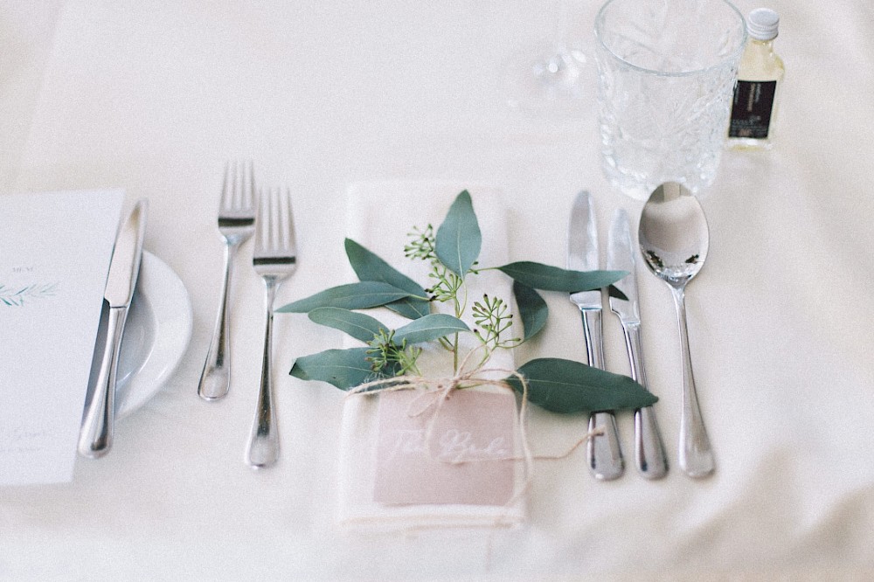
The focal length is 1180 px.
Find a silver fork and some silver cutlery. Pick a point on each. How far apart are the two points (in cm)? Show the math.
Silver fork: at (272, 273), depth ≈ 80.6 cm
Silver cutlery: at (677, 268), depth ≈ 78.2 cm
Difference in the image plane ≈ 27.1 cm
Depth difference = 80.6 − 78.2 = 2.4 cm
Total distance = √(difference in the image plane² + depth difference²) = √(27.1² + 2.4²) = 27.2 cm
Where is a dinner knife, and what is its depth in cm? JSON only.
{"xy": [593, 338], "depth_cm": 74.6}
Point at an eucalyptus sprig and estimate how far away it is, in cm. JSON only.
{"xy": [447, 327], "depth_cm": 70.3}
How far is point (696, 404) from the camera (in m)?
0.71
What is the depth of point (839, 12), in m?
0.95
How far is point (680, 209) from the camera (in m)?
0.80
